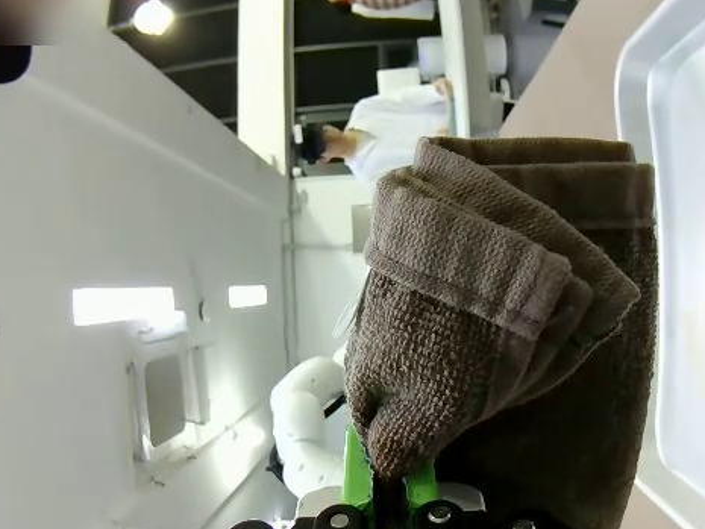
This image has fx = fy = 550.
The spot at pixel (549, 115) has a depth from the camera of 0.74 m.
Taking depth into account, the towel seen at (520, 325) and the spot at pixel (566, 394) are 0.03 m apart.
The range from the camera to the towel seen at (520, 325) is 0.11 m.
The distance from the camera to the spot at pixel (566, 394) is 0.13 m.
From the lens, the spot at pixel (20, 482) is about 1.85 m away.
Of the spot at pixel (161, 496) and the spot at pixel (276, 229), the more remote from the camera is the spot at pixel (276, 229).
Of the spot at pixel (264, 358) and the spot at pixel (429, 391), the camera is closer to the spot at pixel (429, 391).
